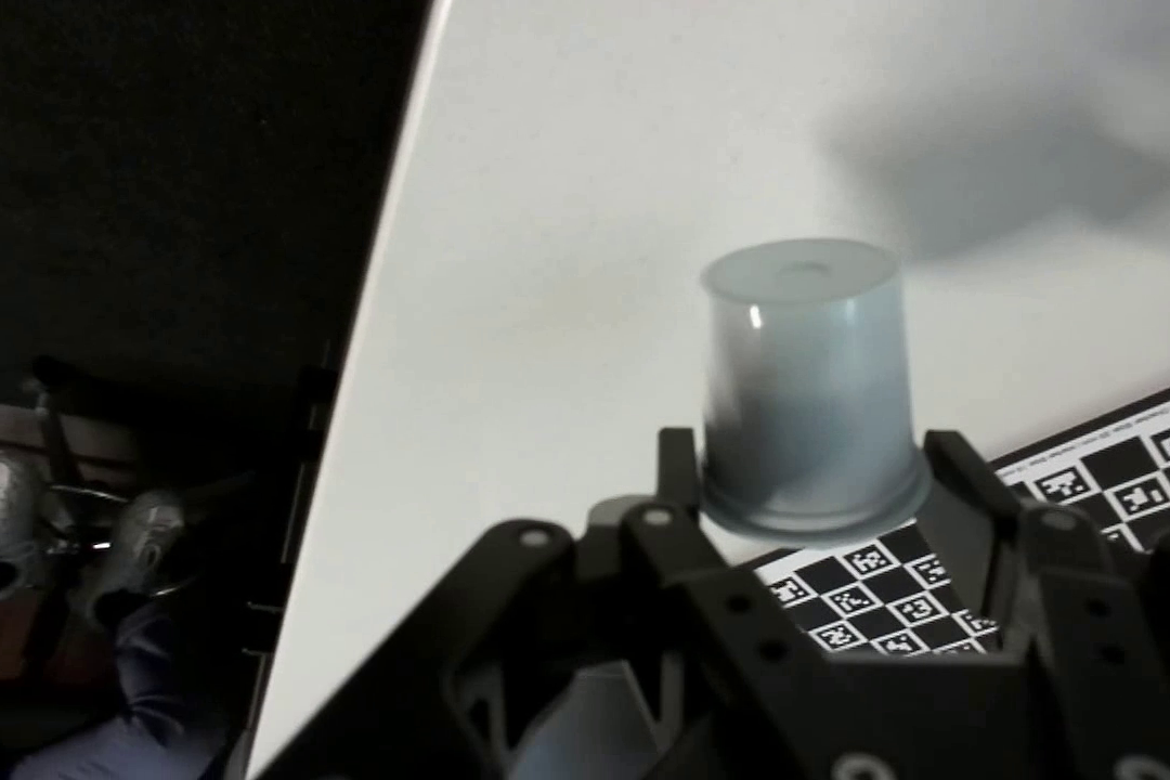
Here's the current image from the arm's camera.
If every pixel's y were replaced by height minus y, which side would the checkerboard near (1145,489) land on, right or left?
right

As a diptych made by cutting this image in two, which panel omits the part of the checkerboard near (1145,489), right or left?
left

